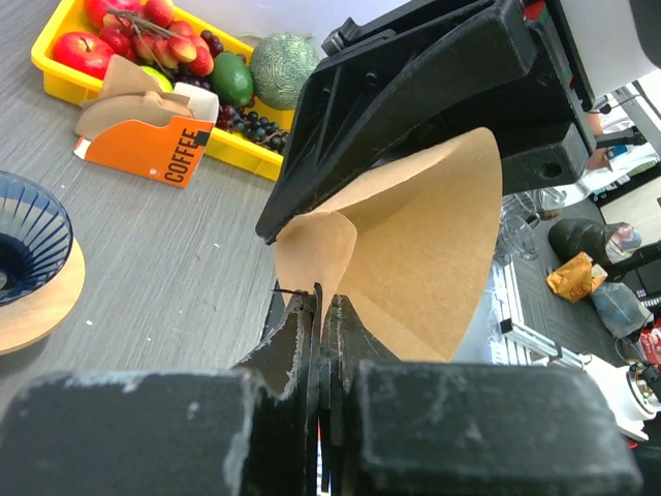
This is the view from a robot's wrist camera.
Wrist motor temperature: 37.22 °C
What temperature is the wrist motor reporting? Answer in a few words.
37.22 °C
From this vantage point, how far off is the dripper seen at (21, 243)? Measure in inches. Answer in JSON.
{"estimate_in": 11.5}
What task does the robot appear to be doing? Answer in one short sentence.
It appears to be handling a paper coffee filter, probably to put it in a dripper.
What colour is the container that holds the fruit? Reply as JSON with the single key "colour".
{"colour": "yellow"}
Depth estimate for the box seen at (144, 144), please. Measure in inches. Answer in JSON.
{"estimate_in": 19.5}
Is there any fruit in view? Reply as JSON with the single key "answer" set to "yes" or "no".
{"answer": "yes"}
